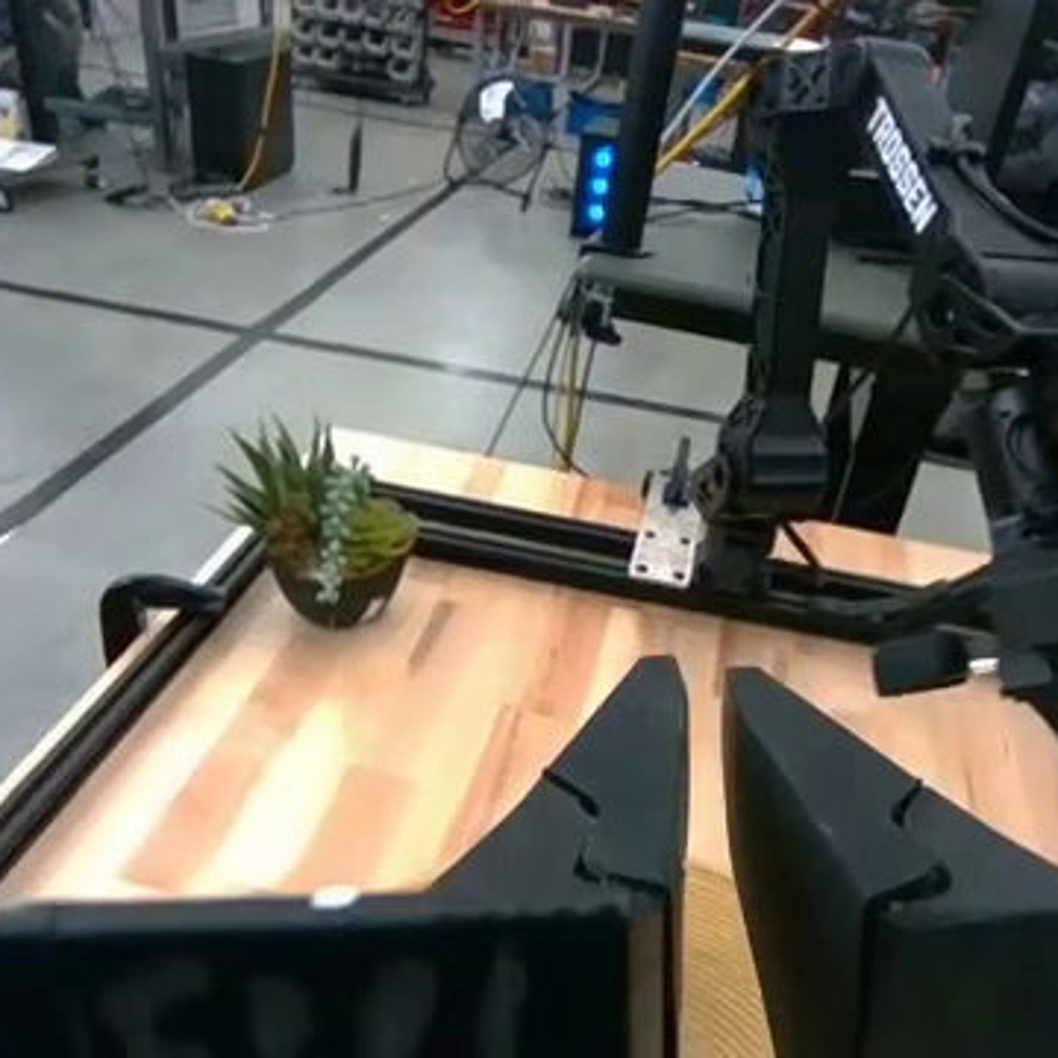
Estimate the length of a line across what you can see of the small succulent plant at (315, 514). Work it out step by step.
True span ≈ 13.3 cm
Edge pixels: (245, 436), (369, 573)
Apparent span = √((369 − 245)² + (573 − 436)²) = 185 px
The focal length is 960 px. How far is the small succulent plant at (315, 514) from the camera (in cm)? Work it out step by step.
Depth = focal length × true span ÷ apparent span = 960 × 13.3 ÷ 185 = 69.0 cm
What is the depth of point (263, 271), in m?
3.565
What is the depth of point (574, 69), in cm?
514.0
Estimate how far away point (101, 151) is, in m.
4.114
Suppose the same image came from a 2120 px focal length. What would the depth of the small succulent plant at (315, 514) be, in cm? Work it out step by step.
Depth = focal length × true span ÷ apparent span = 2120 × 13.3 ÷ 185 = 152.4 cm
